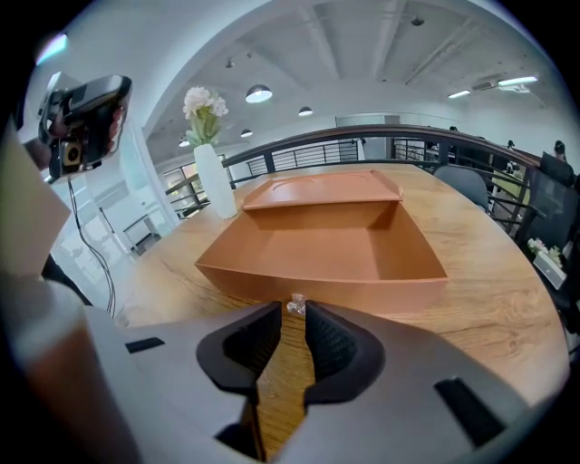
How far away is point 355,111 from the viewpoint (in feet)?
14.17

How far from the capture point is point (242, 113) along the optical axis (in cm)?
421.6

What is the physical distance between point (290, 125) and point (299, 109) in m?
0.76

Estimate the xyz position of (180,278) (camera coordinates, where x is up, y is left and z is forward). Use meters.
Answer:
(-0.086, 0.216, 0.216)

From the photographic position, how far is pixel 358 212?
0.19m

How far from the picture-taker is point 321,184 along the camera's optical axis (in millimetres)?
243

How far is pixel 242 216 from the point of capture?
0.729ft

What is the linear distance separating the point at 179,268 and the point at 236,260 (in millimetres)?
163

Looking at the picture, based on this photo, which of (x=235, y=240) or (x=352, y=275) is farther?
(x=235, y=240)

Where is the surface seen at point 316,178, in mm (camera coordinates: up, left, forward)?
(117, -52, 276)

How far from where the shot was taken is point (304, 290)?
0.12 meters

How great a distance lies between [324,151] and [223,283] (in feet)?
19.83

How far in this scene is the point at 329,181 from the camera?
247 mm

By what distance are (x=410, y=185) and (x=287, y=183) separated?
41.4 centimetres

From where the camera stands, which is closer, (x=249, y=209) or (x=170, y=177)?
(x=249, y=209)

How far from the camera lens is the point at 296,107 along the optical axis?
4.18m

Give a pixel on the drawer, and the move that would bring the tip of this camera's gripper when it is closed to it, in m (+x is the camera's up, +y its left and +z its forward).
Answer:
[326,248], offset (0.031, -0.058, 0.093)

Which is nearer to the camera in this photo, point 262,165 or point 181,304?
point 181,304

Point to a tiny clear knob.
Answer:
(295, 306)
